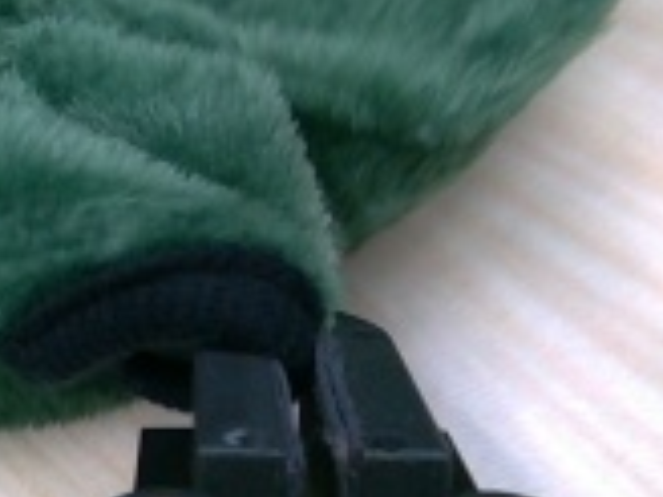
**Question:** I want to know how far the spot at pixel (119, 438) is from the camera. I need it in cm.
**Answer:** 11.9

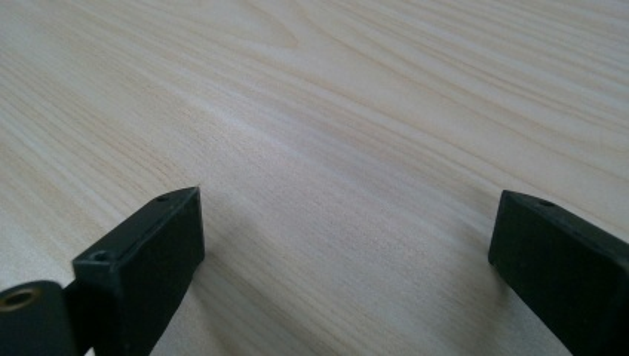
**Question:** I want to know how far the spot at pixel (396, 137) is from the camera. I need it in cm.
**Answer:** 12.1

